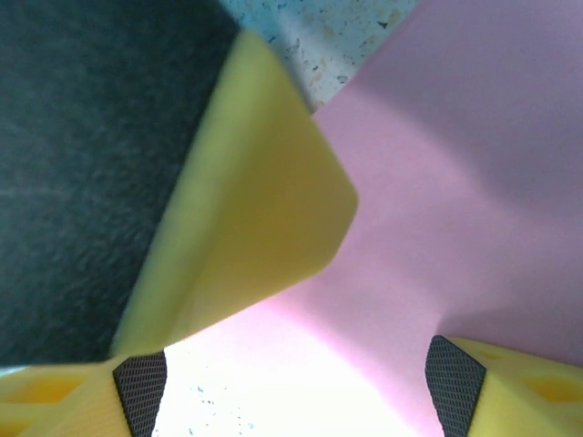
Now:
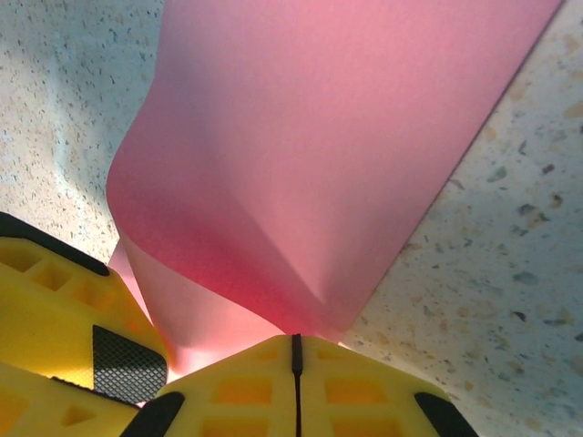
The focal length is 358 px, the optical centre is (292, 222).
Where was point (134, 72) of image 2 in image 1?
out of view
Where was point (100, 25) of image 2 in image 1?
out of view
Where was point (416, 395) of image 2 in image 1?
on the gripper
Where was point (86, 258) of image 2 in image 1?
moved
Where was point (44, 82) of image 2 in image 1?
out of view
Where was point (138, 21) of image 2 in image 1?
out of view
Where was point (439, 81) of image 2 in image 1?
out of view
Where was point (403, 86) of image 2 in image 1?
out of view
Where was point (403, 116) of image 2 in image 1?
out of view
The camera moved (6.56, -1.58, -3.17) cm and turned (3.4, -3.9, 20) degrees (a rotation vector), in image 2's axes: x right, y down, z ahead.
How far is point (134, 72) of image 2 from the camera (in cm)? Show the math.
Same point in image 1: out of view, so can't triangulate
Estimated depth ≈ 12.3 cm
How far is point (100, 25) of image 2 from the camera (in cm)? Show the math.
Same point in image 1: out of view, so can't triangulate
Estimated depth ≈ 12.8 cm
